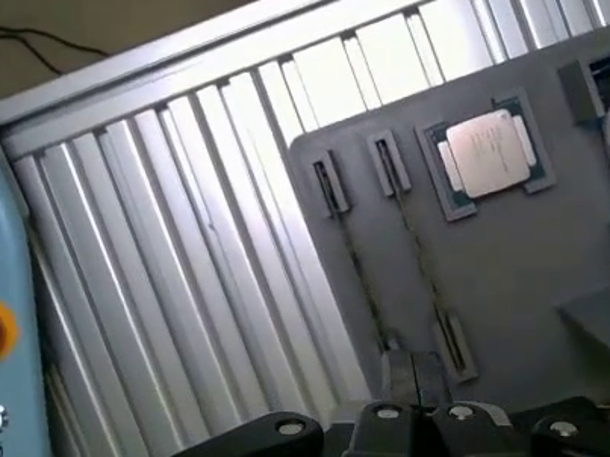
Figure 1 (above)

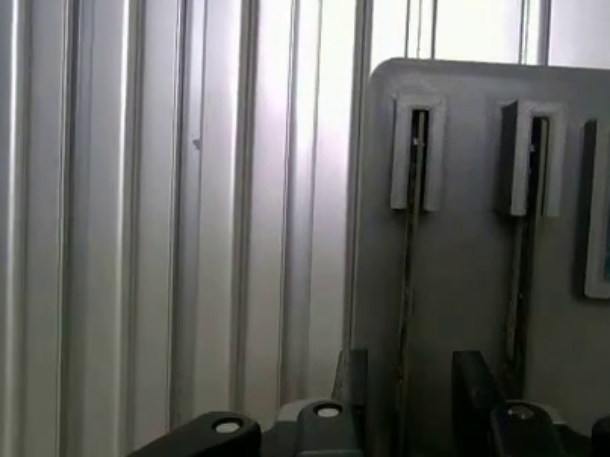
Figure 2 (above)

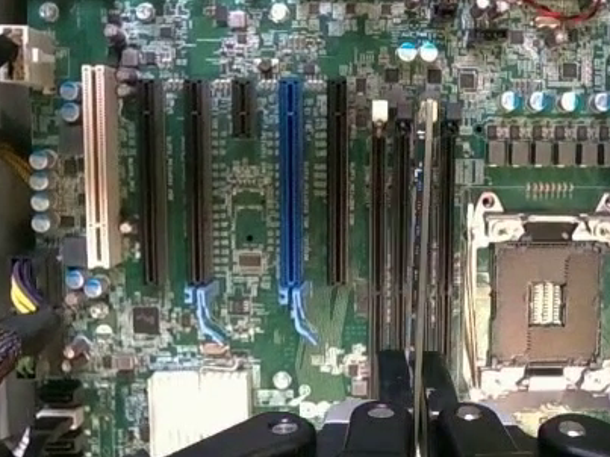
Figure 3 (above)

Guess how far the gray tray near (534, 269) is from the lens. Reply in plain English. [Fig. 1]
33.5 cm.
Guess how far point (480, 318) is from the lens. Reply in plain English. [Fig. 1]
Its depth is about 34.1 cm.
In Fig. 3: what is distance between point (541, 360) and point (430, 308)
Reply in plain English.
~5.7 cm
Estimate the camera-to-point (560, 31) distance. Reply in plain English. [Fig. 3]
Close to 24.1 cm.
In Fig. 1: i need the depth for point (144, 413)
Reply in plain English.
Estimated at 38.2 cm.
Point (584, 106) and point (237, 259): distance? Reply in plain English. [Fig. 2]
Just about 13.2 cm.
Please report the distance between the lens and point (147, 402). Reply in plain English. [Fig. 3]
Depth: 28.6 cm.
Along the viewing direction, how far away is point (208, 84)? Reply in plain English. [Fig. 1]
It's about 36.1 cm away.
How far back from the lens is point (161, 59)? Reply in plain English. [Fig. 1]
Point (161, 59) sits about 36.0 cm away.
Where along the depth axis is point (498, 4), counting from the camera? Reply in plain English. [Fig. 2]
It's about 19.8 cm away.
